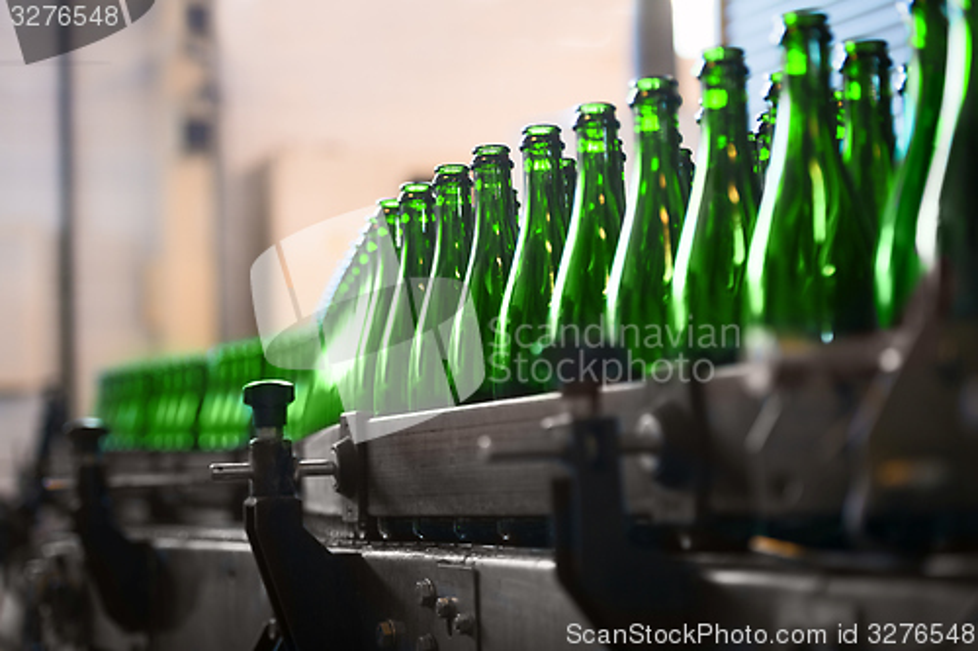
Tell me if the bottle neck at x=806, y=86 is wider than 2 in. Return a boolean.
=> false
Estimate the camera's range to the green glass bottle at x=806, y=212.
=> It's about 47.2 in away.
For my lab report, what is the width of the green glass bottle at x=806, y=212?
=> Best guess: 2.9 in.
